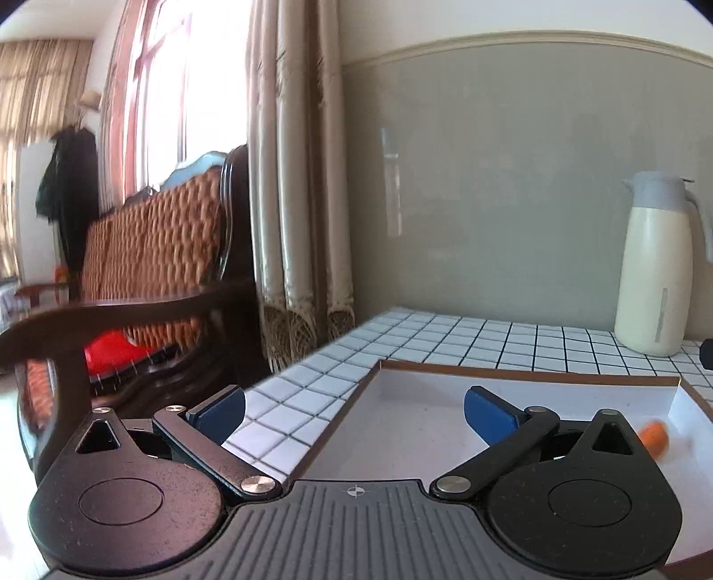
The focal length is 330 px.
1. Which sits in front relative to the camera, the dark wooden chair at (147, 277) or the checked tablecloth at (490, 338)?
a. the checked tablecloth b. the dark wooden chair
a
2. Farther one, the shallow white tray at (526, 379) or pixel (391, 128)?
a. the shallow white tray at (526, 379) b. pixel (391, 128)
b
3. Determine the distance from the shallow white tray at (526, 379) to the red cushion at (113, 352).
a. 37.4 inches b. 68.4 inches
a
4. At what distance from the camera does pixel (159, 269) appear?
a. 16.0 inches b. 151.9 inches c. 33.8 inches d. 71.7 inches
c
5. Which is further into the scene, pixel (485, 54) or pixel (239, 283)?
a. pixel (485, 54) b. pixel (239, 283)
b
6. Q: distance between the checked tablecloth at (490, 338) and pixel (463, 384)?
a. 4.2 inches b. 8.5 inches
b
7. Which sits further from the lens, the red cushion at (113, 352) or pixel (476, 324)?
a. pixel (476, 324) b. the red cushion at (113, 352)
b
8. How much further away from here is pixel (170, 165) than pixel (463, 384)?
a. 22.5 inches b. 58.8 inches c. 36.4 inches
c
